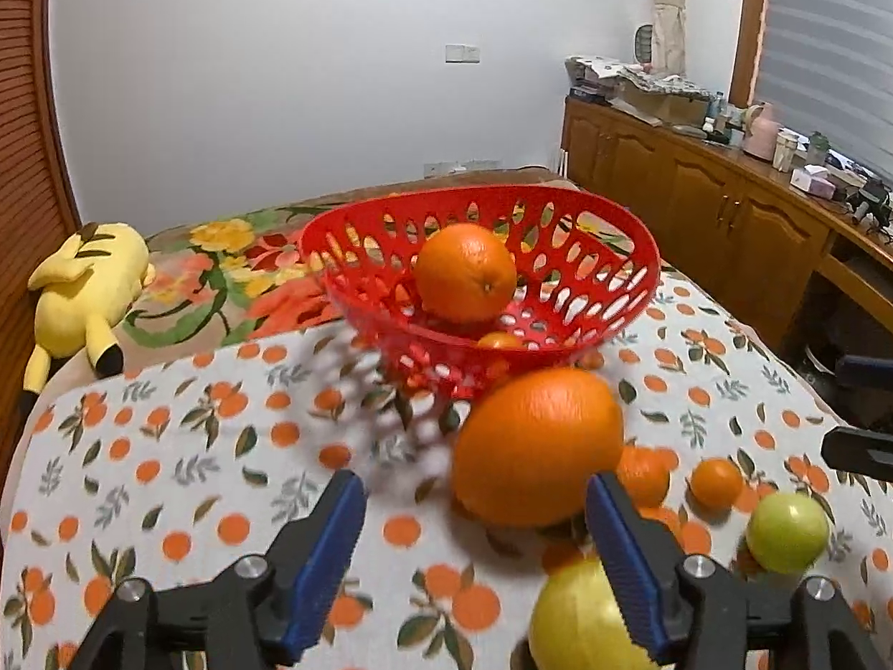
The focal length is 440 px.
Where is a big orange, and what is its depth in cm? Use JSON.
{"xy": [539, 448], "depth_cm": 19.1}
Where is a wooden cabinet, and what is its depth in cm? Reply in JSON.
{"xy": [731, 219], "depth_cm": 131.6}
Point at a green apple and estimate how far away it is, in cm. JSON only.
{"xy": [787, 531], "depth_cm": 18.6}
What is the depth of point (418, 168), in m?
2.02
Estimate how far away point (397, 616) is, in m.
0.19
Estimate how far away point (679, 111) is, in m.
1.44
